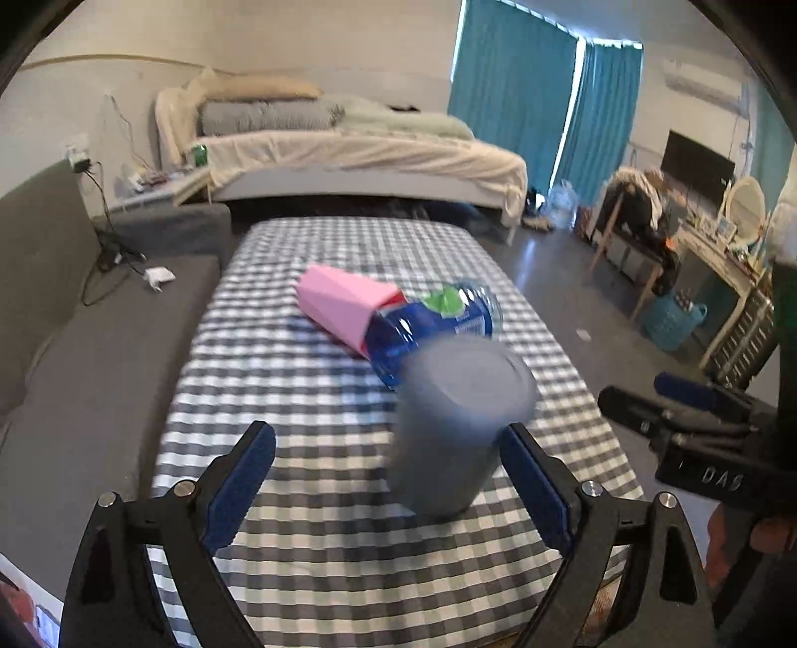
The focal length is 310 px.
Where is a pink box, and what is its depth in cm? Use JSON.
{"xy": [349, 304], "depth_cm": 24.5}
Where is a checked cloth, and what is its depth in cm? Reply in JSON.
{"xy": [309, 379], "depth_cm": 24.9}
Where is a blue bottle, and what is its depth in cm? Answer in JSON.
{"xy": [434, 324], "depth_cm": 22.2}
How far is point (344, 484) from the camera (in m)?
0.186
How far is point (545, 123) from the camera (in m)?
2.567
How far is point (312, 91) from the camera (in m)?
1.324
